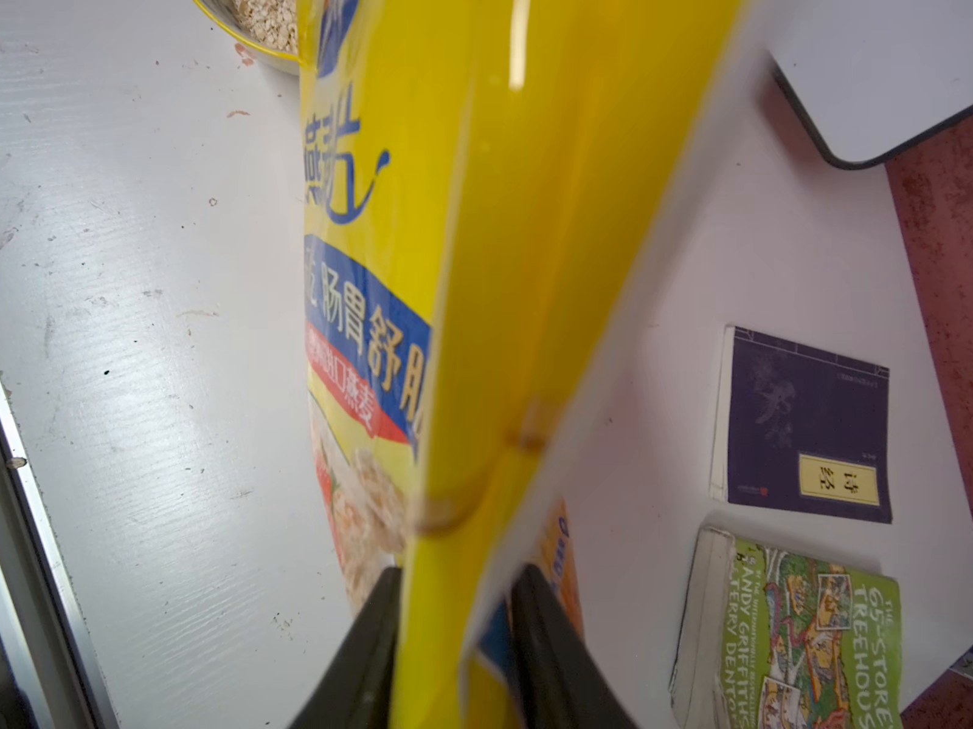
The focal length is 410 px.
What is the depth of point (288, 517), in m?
0.238
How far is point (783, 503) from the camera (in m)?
0.325
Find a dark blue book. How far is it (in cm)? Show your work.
Location: (801, 426)
Edges: (797, 511), (818, 349)
Apparent size = sqrt((818 - 797)^2 + (511 - 349)^2) = 163 px
True size ≈ 12.9 cm
Distance from the camera = focal length * true size / apparent size = 410 * 12.9 / 163 = 32.4 cm
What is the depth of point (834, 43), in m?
0.270
